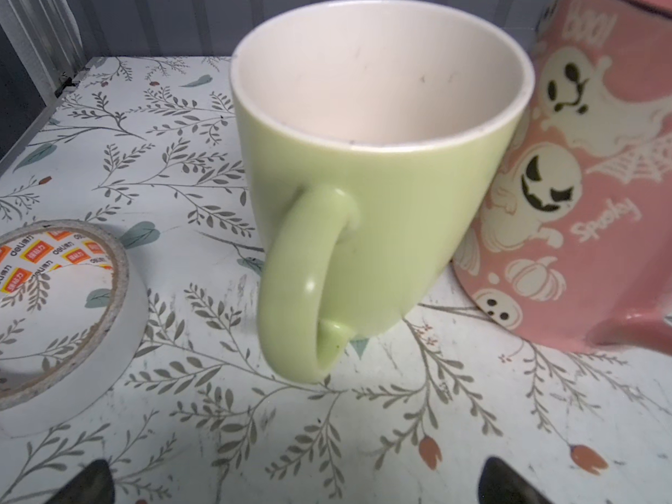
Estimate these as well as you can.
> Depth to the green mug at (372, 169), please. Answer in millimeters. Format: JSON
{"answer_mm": 82}
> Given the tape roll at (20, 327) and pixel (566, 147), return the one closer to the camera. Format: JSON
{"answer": "pixel (566, 147)"}
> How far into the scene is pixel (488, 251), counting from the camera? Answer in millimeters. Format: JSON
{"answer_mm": 159}
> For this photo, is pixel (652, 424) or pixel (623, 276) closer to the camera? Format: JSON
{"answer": "pixel (623, 276)"}
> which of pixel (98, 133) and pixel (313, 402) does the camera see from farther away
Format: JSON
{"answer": "pixel (98, 133)"}
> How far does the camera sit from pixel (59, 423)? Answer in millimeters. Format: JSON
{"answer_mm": 134}
